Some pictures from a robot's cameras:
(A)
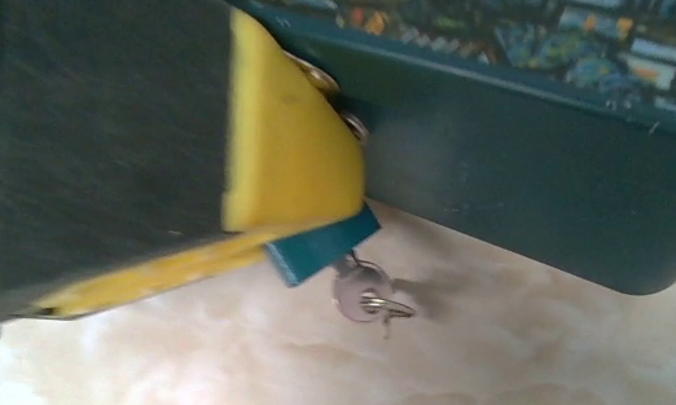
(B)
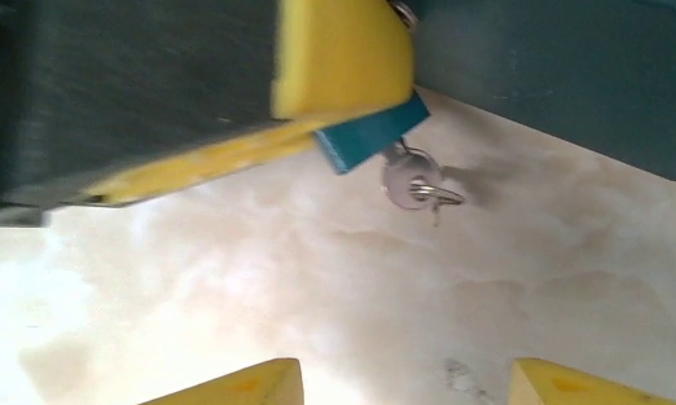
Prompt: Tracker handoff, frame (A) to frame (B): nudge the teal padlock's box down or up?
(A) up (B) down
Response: A

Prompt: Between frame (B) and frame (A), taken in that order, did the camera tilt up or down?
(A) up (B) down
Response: A

